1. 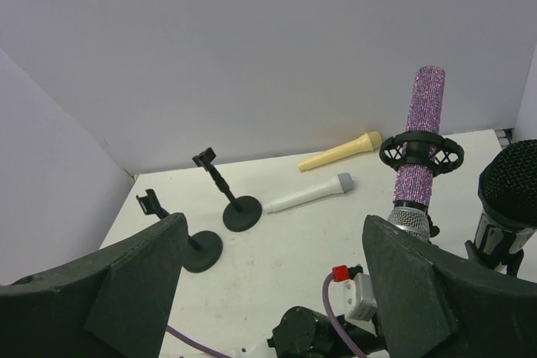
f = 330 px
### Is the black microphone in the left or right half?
right

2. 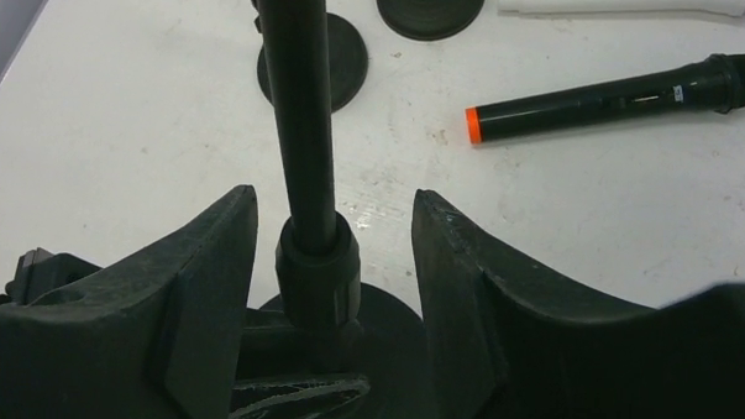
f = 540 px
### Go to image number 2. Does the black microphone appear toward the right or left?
right

